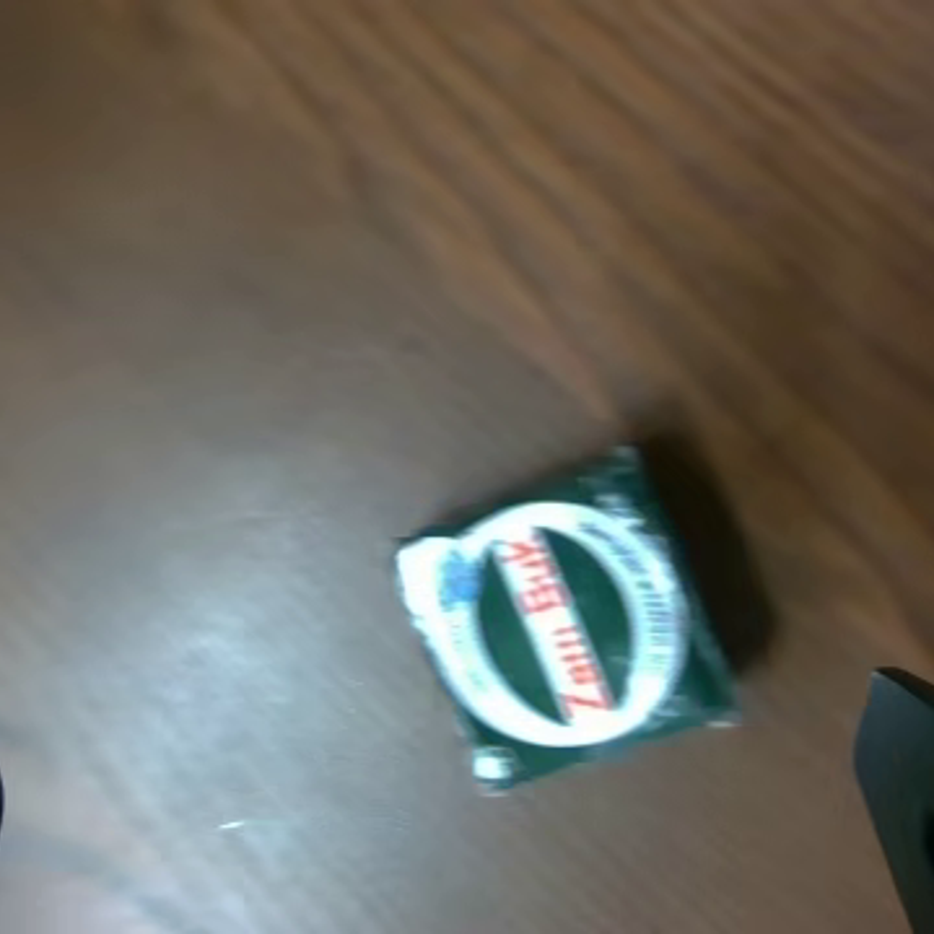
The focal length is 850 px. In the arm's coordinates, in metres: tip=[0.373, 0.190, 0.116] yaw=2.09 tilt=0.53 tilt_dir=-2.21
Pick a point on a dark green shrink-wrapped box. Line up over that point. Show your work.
Dark green shrink-wrapped box: at (546, 585)
Going straight down, the gripper lands at: (506, 637)
Gap right in the picture ≈ 0.010 m
Gap up in the picture ≈ 0.013 m
Picture right, in the arm's axes = (cos(yaw), sin(yaw)) = (cos(2.09), sin(2.09)) = (-0.496, 0.868)
Picture up, in the arm's axes = (-sin(yaw), cos(yaw)) = (-0.868, -0.496)
Move = gap right · picture right + gap up · picture up = 0.010 · (-0.496, 0.868) + 0.013 · (-0.868, -0.496) = (-0.016, 0.002) m
Goal = tip + move = (0.373, 0.190) + (-0.016, 0.002) = (0.357, 0.192) m
Distance to move = √((-0.016)² + 0.002²) = 0.016 m
Lined up to begin with (within 0.02 m)? 0.016 < 0.02, so yes
